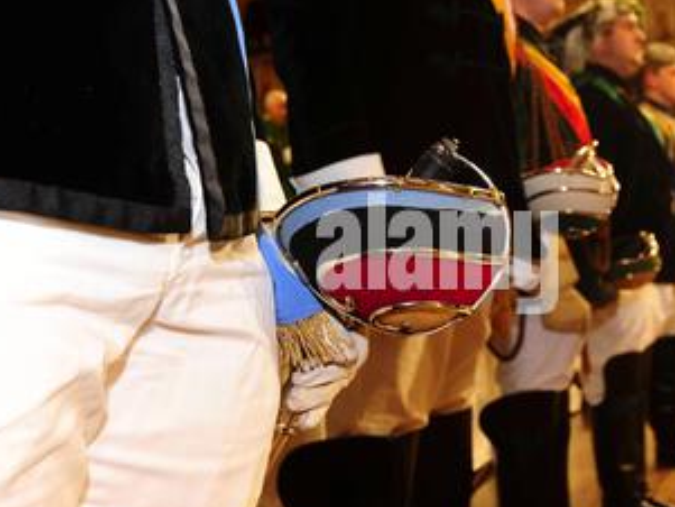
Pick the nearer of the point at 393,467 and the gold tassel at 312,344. the gold tassel at 312,344
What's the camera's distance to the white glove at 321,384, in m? 2.313 metres
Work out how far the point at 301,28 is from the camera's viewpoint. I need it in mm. 2476 millimetres
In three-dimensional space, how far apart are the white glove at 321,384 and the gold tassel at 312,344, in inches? 3.3 inches
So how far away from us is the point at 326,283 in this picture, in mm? 2184 millimetres
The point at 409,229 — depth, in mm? 2146 millimetres
